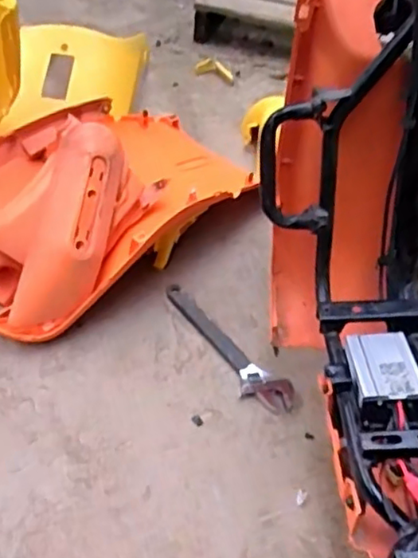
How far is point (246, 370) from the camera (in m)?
0.956
